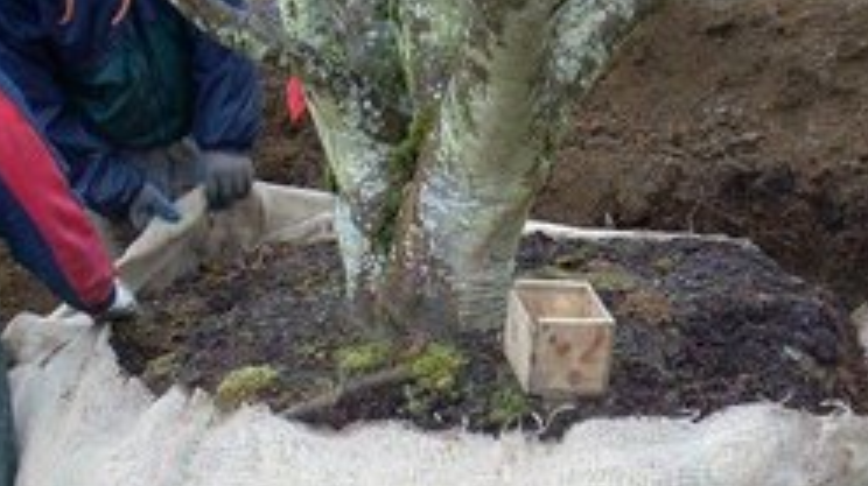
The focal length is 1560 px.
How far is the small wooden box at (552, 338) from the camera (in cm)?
266.6
